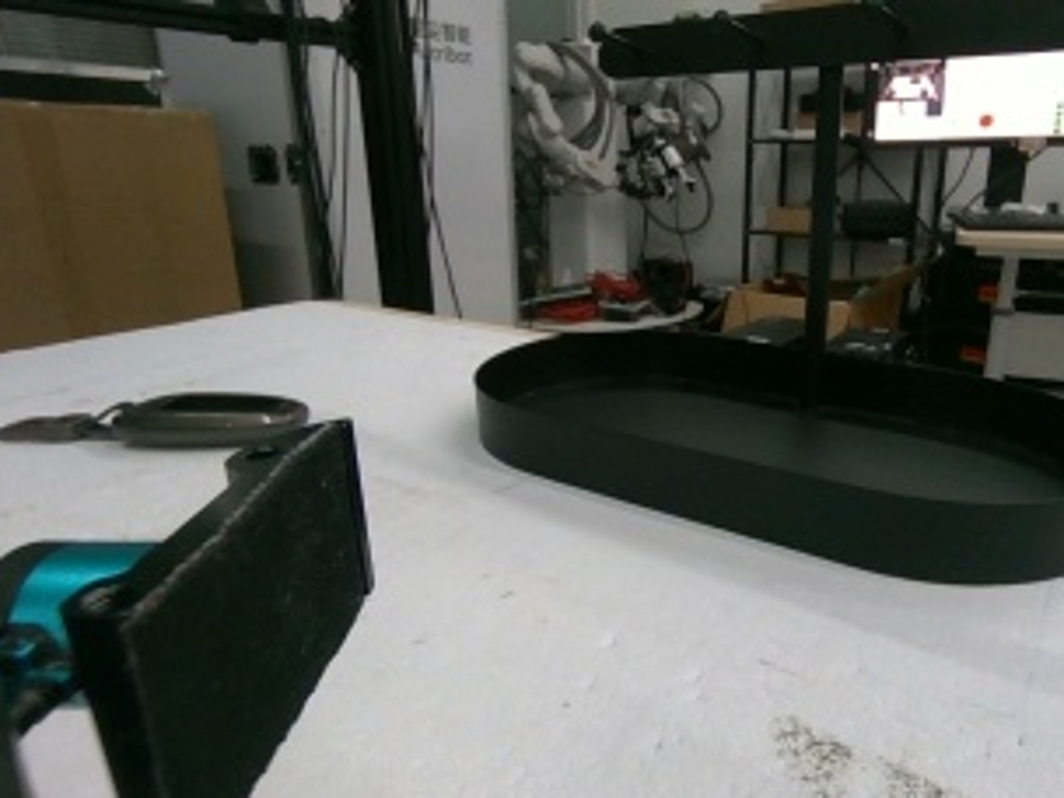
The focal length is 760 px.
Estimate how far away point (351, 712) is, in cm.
18.9
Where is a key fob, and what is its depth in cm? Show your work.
Pixel: (173, 421)
Edges: (15, 420), (306, 420)
Size in the image = 306 − 15 = 291 px
Real size ≈ 15.3 cm
Distance from the camera = focal length × real size / size in the image = 760 × 15.3 / 291 = 40.0 cm
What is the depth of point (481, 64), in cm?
246.2
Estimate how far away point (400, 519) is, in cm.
29.1
